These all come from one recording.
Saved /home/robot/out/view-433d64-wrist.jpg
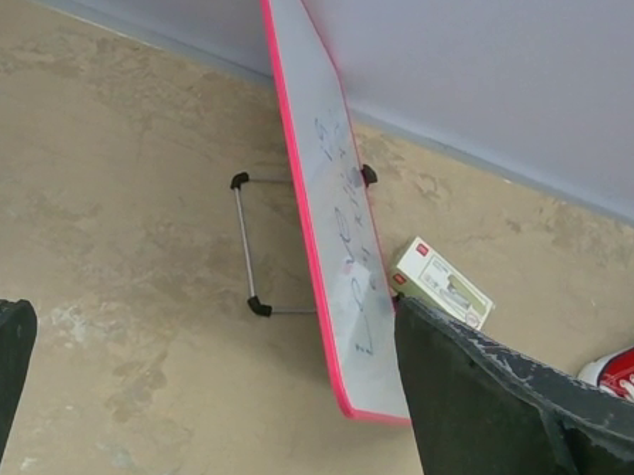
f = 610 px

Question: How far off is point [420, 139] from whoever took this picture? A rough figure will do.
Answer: about 81 cm

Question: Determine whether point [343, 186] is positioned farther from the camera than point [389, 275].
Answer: no

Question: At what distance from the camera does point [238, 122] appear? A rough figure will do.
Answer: about 70 cm

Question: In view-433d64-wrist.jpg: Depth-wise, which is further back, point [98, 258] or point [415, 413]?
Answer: point [98, 258]

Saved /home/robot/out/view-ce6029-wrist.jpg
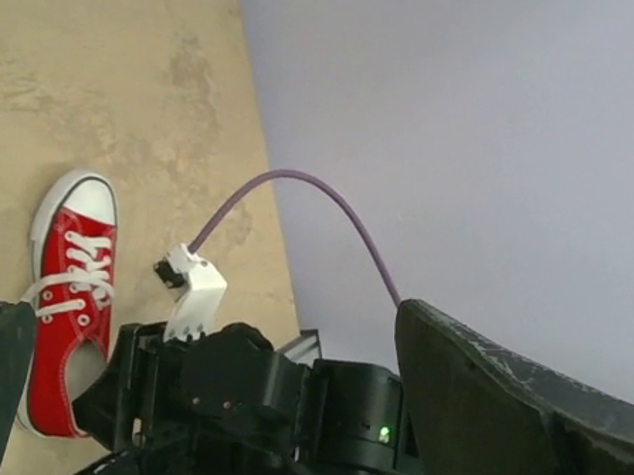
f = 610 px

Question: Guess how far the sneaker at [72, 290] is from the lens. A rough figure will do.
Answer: about 54 cm

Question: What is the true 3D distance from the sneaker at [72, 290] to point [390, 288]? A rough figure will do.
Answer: about 48 cm

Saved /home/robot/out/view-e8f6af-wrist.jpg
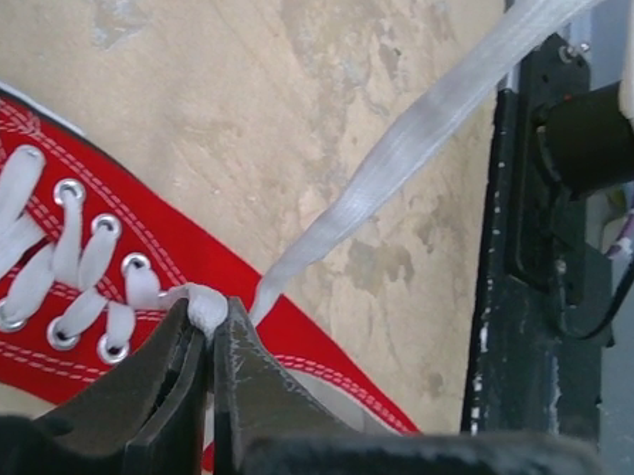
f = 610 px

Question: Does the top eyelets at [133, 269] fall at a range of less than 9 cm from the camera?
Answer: no

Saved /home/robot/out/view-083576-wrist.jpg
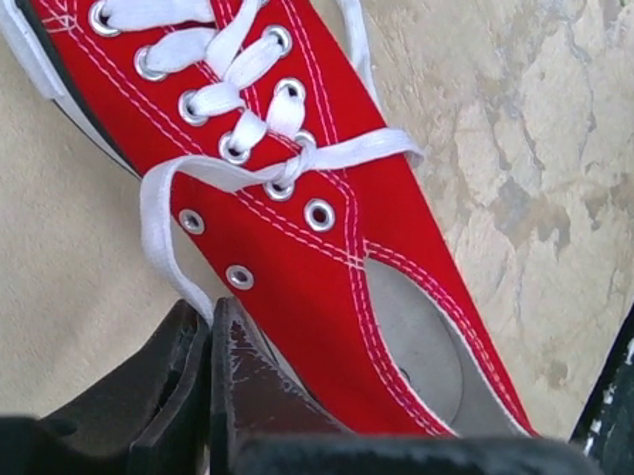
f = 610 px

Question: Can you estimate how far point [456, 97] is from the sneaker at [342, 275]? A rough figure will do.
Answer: about 13 cm

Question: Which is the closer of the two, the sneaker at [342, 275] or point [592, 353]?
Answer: the sneaker at [342, 275]

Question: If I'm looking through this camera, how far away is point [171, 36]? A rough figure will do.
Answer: about 16 cm

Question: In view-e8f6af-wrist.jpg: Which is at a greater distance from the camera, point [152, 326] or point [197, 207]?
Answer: point [197, 207]

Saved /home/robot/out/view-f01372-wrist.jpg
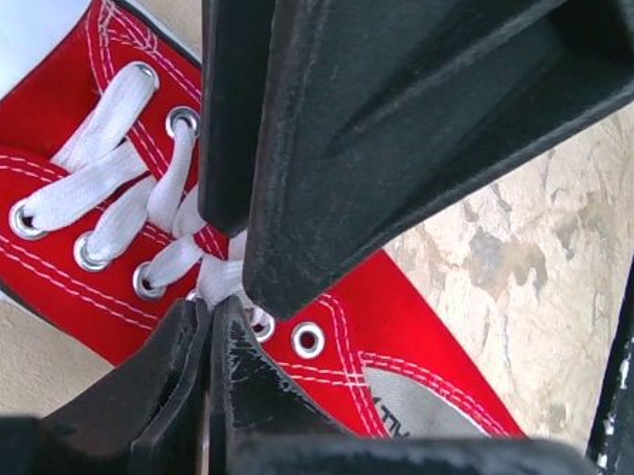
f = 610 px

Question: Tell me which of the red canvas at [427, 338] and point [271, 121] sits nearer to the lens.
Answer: point [271, 121]

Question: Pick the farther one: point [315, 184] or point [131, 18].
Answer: point [131, 18]

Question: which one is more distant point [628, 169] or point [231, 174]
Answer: point [628, 169]

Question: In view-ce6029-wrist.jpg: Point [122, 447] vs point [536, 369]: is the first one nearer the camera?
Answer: no

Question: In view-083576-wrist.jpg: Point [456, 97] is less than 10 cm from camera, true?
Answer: no

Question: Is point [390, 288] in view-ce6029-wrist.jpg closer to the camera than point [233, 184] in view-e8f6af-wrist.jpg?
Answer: no

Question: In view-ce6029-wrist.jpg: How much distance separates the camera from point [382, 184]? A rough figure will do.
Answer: about 88 cm

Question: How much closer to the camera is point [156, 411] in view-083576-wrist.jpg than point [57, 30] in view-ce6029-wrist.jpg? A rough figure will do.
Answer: 53 cm

